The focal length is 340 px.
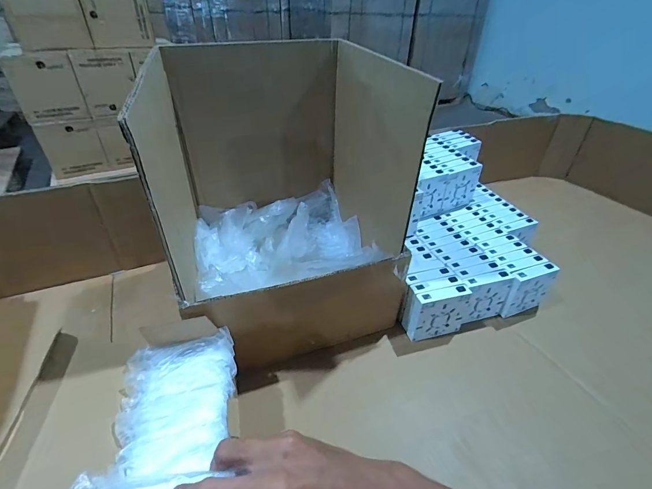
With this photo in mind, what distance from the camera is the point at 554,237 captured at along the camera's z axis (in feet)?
3.371

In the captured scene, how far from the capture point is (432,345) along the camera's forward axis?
532mm

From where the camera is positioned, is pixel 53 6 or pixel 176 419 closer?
pixel 176 419

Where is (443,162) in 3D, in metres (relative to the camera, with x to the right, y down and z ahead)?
(0.235, -0.165, 0.678)

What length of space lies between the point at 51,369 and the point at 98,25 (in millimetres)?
2508

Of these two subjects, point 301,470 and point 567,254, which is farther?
point 567,254

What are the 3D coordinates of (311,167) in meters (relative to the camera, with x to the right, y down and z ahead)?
(-0.030, -0.155, 0.682)

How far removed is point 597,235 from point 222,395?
103.3cm

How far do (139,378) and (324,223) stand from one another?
18.46 inches

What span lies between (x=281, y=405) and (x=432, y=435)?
0.653 ft

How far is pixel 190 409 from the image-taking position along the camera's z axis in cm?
34.6

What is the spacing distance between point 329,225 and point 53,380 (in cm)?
50.7

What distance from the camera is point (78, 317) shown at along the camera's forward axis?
0.550 meters

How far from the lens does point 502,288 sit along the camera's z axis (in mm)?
542

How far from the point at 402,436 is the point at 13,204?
2.201 ft

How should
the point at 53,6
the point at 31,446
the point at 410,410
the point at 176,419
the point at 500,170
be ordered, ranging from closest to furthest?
the point at 31,446 < the point at 176,419 < the point at 410,410 < the point at 500,170 < the point at 53,6

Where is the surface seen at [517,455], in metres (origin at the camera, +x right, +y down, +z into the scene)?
(0.225, 0.249, 0.400)

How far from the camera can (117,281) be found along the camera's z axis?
0.628 meters

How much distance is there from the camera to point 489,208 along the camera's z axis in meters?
0.701

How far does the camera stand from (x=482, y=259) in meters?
0.569

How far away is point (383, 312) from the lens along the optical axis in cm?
52.9

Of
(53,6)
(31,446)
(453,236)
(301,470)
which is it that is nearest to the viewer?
(301,470)
